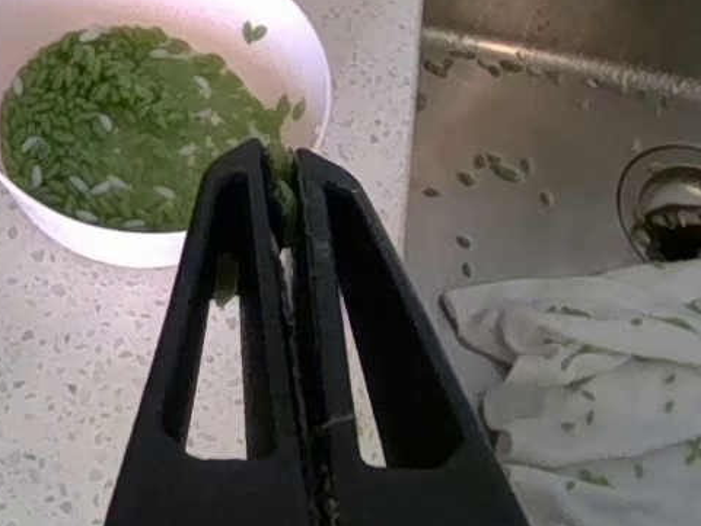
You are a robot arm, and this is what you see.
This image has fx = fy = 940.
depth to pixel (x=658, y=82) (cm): 72.6
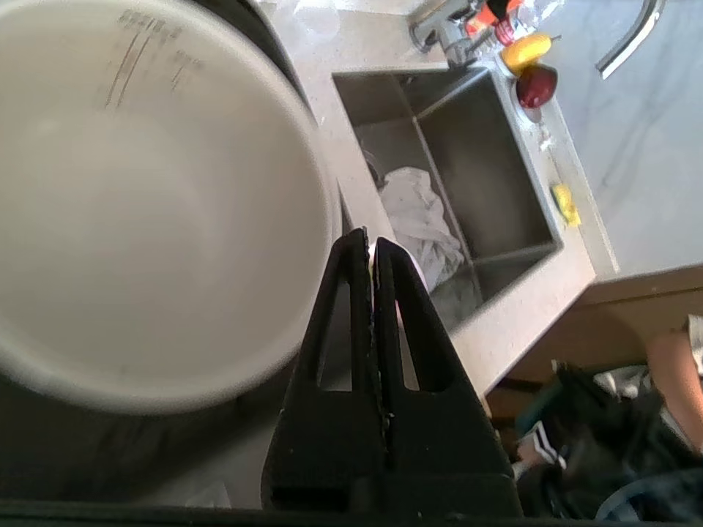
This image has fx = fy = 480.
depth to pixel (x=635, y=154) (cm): 80.0
